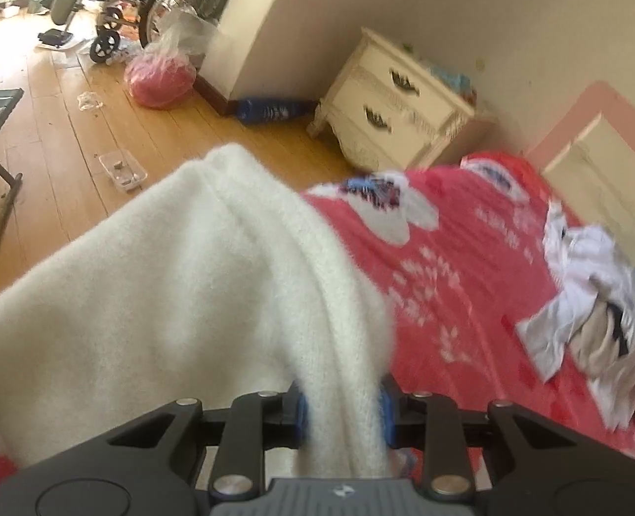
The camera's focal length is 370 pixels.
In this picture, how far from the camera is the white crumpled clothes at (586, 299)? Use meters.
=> 0.599 m.
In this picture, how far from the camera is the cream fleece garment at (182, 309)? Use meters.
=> 0.188 m.
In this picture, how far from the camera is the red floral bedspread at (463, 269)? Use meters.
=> 0.533 m.
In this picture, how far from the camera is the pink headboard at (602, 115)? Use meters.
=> 1.020 m.
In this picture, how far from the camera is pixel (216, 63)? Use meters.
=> 1.352 m.
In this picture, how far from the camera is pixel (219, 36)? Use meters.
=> 1.279 m.
